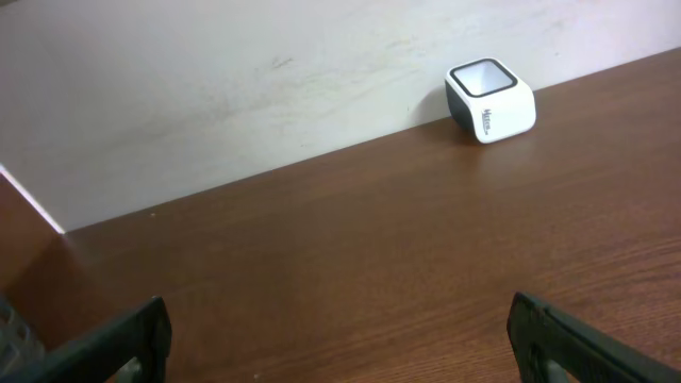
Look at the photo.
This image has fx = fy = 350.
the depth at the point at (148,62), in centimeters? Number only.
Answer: 54.2
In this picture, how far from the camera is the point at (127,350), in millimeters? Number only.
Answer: 76
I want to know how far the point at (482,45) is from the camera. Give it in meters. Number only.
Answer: 0.568
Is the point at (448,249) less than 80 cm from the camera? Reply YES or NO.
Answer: YES
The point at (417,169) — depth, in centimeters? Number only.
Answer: 49.7
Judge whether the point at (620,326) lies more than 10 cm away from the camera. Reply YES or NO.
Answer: YES
